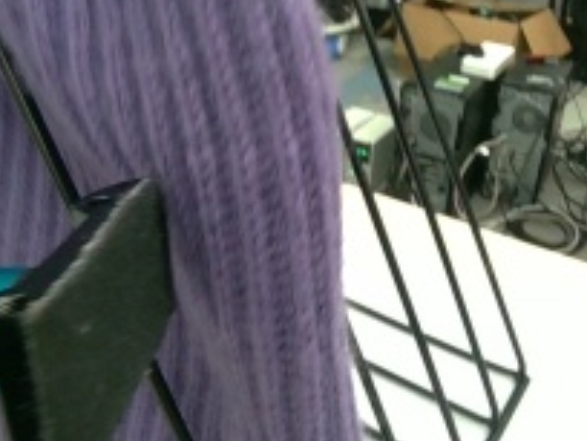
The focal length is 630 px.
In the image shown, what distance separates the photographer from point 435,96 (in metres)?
1.435

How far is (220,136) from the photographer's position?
0.316ft

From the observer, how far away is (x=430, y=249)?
1.190 feet

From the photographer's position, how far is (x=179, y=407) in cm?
14.1

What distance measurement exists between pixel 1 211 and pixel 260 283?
0.085 meters

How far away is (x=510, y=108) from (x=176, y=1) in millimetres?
1579

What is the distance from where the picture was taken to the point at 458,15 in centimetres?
237.8

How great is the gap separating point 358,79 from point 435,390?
246.7 cm

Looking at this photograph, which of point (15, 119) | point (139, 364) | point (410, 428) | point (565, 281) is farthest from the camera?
point (565, 281)

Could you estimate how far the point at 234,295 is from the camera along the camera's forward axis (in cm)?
10.6

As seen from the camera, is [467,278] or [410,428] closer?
[410,428]

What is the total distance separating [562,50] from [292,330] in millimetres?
2717

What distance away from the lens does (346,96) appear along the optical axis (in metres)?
2.396

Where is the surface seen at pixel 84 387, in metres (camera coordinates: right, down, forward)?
(-0.024, 0.019, 0.075)

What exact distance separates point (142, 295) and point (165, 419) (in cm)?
6.7

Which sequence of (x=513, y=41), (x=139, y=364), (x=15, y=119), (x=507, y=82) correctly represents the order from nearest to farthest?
(x=139, y=364)
(x=15, y=119)
(x=507, y=82)
(x=513, y=41)

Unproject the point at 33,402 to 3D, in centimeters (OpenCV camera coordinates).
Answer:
(-2.7, 1.9, 6.8)

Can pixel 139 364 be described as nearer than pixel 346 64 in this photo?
Yes

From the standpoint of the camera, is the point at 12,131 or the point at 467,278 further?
the point at 467,278

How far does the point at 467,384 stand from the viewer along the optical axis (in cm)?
27.2

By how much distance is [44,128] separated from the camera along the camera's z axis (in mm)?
128

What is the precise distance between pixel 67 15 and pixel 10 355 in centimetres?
5.8

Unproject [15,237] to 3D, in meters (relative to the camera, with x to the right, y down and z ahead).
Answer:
(-0.067, 0.004, 0.158)
